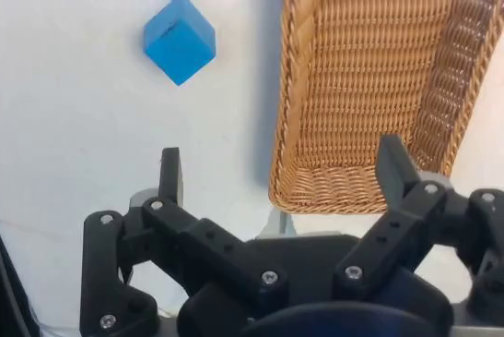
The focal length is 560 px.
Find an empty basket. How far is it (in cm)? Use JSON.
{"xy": [374, 92], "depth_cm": 59.2}
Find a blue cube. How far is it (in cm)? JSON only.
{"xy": [179, 41], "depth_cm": 50.6}
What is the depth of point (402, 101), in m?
0.602
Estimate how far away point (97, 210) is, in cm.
72.7
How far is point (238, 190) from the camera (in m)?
0.706
